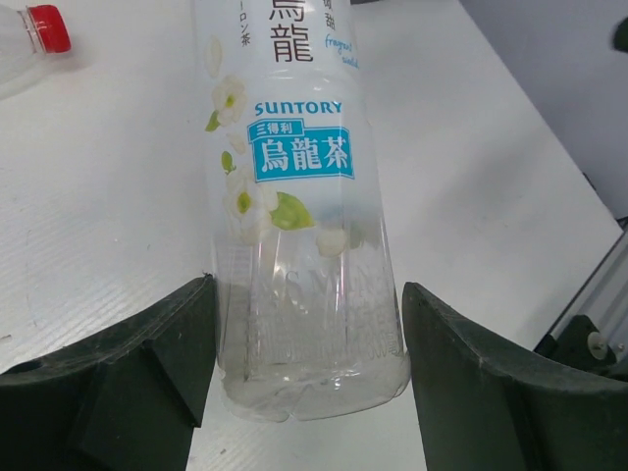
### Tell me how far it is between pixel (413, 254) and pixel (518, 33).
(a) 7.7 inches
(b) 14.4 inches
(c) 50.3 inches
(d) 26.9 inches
b

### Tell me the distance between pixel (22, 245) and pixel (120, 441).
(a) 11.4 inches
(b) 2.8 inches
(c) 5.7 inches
a

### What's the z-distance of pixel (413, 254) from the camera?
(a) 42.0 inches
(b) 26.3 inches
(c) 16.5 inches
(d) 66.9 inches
c

